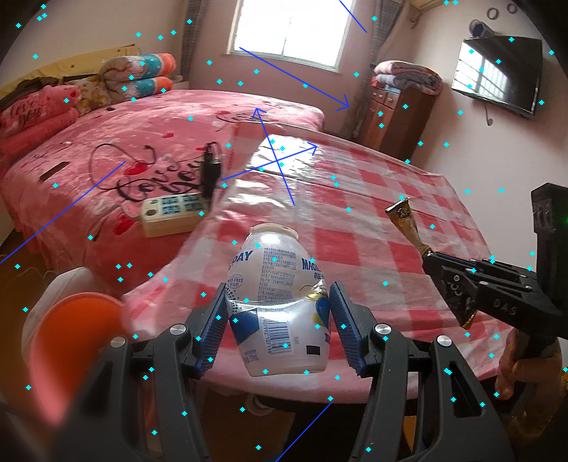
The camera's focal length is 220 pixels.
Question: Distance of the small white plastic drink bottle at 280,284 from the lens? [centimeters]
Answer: Around 11.2 centimeters.

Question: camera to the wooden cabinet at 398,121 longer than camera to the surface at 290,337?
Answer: yes

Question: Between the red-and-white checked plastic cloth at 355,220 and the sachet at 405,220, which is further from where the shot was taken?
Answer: The red-and-white checked plastic cloth is the more distant one.

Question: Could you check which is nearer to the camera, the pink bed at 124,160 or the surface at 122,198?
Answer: The surface at 122,198.

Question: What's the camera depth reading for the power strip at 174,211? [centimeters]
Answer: I'd estimate 33.3 centimeters.

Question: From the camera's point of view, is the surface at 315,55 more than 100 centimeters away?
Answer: yes

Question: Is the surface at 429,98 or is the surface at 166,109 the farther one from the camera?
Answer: The surface at 429,98, by depth.

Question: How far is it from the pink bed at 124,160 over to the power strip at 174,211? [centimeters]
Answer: Estimated: 40.6 centimeters.

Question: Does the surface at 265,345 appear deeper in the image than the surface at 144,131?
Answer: no

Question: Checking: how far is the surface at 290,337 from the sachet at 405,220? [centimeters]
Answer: Best guess: 17.4 centimeters.

